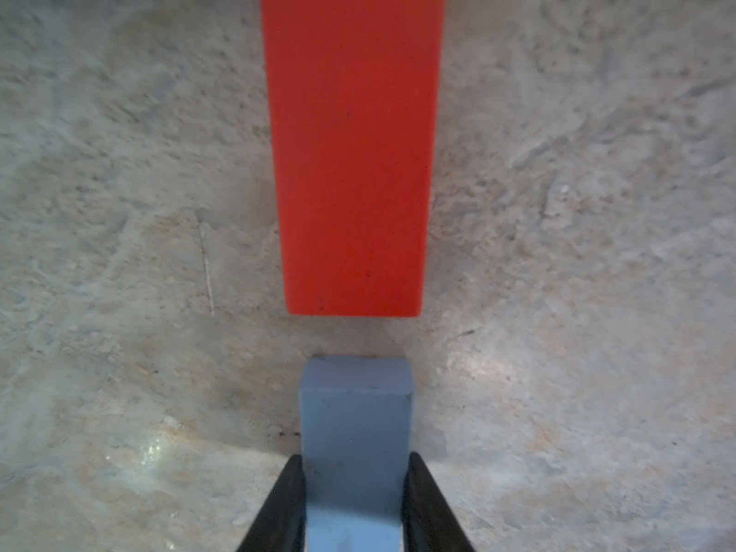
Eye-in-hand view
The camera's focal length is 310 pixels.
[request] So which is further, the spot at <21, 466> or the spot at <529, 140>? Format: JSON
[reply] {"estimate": "spot at <21, 466>"}
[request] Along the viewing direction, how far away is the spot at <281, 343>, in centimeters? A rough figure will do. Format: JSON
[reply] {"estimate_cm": 8}
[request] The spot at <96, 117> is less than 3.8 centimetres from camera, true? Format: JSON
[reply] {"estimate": false}
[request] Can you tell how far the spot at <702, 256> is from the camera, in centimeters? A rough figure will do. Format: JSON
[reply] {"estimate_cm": 7}
